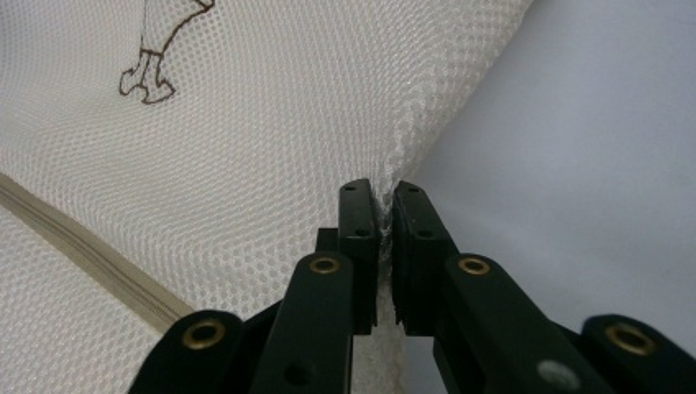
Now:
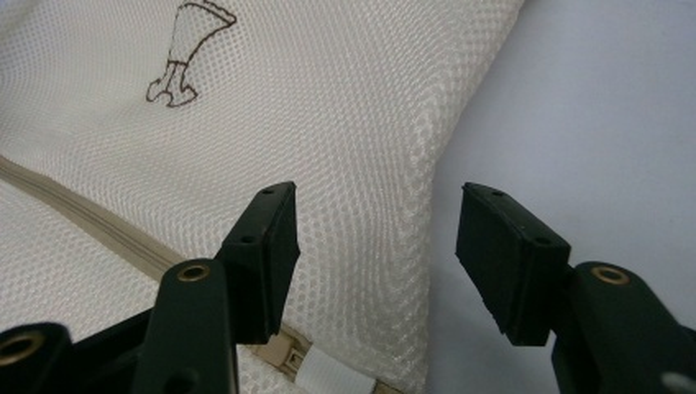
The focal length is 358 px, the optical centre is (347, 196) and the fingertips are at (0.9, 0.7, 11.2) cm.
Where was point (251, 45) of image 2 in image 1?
[231, 33]
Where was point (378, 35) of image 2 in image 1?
[366, 32]
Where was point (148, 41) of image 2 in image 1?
[117, 24]
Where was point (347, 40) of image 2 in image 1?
[332, 33]
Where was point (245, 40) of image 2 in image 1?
[224, 27]
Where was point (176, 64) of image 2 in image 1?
[150, 54]
